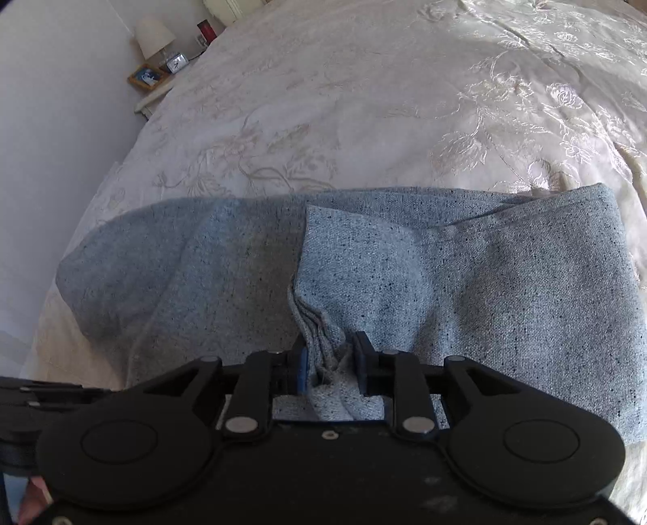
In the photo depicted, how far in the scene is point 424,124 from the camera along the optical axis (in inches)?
10.33

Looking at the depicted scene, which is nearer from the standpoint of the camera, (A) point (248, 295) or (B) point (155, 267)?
(A) point (248, 295)

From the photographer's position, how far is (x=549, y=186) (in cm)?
18.8

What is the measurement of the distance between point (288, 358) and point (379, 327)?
65 mm

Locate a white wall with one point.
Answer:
(48, 161)

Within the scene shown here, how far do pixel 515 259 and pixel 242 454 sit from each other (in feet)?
0.62

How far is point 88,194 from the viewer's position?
3.249 ft

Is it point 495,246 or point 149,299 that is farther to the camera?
point 149,299

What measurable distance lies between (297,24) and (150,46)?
1.07 meters

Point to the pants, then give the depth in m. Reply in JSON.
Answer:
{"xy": [525, 291], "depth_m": 0.162}

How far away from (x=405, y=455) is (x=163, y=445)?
47mm

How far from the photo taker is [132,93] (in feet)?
3.90

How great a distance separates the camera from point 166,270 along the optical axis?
0.28 m

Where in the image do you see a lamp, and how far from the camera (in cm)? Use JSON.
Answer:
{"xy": [155, 36], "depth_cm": 104.3}

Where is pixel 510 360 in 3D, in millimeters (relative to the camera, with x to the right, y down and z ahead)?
(107, 56, 150)

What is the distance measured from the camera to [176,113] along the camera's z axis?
1.837ft

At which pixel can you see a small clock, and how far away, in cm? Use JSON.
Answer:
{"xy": [177, 62], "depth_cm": 115.9}

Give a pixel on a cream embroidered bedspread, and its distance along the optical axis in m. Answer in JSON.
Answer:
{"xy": [364, 101], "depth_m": 0.317}

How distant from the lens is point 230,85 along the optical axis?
0.52m

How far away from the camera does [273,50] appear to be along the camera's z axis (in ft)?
1.92

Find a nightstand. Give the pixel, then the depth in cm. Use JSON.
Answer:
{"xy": [148, 103], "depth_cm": 119.7}

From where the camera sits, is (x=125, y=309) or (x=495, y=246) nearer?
(x=495, y=246)

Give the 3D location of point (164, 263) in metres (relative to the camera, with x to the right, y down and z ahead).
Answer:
(-0.176, -0.002, 0.281)
